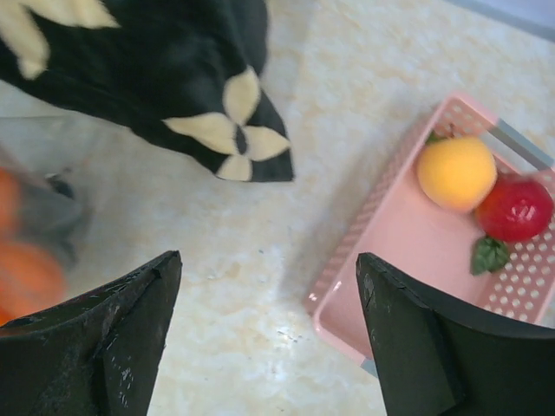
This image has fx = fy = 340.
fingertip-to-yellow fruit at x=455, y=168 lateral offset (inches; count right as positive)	7.7
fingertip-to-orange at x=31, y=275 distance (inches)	7.1
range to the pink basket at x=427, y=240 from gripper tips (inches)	13.2
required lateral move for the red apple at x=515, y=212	right
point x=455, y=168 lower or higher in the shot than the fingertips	higher
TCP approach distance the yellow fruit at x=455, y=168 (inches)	7.4
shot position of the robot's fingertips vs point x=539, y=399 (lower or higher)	higher
